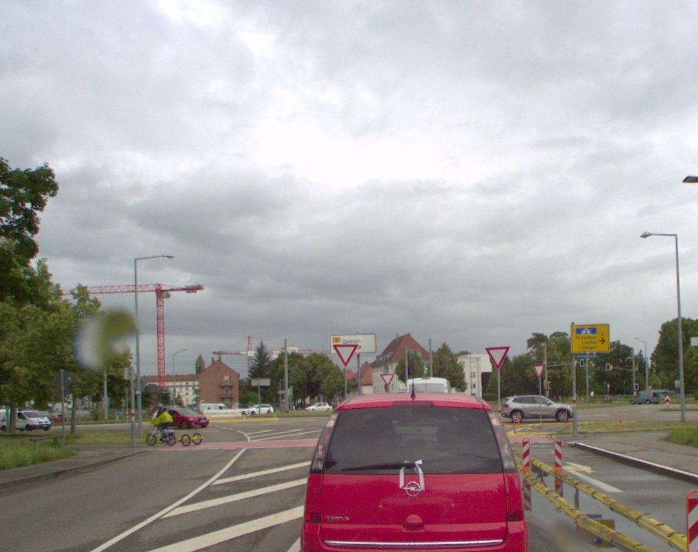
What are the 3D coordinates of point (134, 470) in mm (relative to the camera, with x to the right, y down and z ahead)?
(-5753, 5265, 16196)

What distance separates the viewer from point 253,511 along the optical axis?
324 inches

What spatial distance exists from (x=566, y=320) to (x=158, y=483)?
16.0 m

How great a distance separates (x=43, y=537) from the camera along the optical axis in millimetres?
7504

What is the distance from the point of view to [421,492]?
376 centimetres

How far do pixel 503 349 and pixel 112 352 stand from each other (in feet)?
82.4

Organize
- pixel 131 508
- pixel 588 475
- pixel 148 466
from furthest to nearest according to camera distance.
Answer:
pixel 148 466
pixel 588 475
pixel 131 508

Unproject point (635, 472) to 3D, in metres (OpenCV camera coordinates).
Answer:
(6.12, 4.04, 11.47)

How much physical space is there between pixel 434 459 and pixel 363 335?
64.6 feet

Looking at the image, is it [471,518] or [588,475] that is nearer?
[471,518]

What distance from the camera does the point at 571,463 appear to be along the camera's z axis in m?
13.3

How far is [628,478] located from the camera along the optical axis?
10591 mm

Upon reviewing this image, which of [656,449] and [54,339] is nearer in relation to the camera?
[656,449]

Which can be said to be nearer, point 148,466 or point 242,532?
point 242,532

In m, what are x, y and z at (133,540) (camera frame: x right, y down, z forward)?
(-2.54, 3.10, 6.92)

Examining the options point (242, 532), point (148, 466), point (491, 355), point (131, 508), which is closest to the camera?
point (242, 532)

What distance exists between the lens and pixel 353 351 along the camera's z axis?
1925 cm

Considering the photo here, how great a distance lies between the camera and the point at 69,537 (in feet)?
24.4

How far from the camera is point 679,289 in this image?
28804mm

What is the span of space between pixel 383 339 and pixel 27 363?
22879 millimetres

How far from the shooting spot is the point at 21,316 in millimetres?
42136

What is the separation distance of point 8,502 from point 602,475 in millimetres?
11321

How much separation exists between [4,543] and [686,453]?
1387 cm
